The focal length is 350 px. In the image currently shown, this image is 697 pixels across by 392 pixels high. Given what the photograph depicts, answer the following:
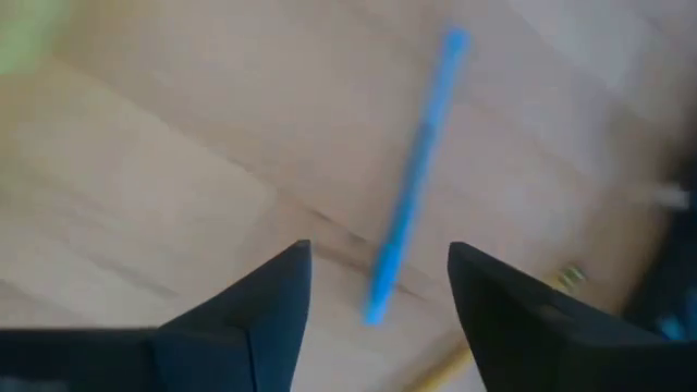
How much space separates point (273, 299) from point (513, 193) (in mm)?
166

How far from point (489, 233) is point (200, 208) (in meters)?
0.149

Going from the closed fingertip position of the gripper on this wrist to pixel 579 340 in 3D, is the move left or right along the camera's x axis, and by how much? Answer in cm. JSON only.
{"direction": "right", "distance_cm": 2.5}

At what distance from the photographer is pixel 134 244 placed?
0.155 meters

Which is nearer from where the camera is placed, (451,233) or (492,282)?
(492,282)

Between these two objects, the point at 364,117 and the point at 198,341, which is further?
the point at 364,117

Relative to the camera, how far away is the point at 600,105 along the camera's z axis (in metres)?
0.199

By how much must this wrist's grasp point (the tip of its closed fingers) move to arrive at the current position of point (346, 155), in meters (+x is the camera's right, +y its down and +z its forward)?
(-0.011, -0.038, 0.063)

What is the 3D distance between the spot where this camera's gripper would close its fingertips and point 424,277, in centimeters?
8.7

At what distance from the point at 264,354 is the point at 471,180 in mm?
152

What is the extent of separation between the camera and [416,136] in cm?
17.8

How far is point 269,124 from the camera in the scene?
0.536 ft

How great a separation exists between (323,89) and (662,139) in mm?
206

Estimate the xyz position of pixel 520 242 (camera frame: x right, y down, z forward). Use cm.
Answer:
(9.7, 2.6, 19.7)

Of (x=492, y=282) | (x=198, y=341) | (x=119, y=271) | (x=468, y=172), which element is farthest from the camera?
(x=468, y=172)

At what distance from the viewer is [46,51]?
14.2cm

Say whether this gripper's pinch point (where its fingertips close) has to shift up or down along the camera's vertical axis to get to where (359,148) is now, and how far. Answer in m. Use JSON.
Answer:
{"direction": "up", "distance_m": 0.042}

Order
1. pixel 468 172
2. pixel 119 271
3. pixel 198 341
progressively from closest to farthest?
pixel 198 341, pixel 119 271, pixel 468 172

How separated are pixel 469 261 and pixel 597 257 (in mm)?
171

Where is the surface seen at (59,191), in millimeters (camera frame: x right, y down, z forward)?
(-122, -2, 147)

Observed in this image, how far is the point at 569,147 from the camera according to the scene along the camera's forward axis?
19.8 centimetres

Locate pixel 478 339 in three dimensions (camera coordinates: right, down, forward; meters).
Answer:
(0.031, 0.034, 0.084)

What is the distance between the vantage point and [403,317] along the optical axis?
7.35 inches

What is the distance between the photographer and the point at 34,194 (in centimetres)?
14.5

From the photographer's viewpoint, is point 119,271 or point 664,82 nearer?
point 119,271

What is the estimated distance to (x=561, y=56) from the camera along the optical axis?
192 mm

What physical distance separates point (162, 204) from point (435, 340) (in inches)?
6.09
